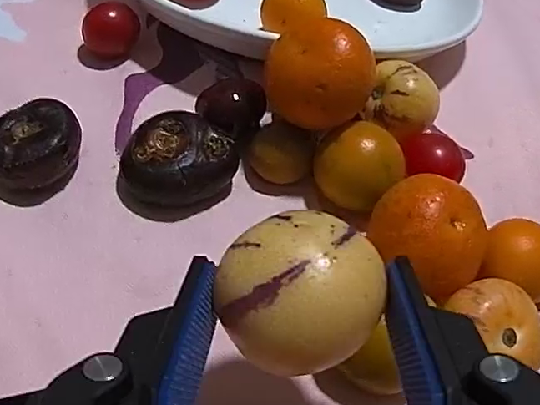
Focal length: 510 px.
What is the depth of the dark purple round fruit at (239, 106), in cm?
22.6
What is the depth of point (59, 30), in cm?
26.4
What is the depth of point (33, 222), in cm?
18.1
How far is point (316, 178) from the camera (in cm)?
21.1
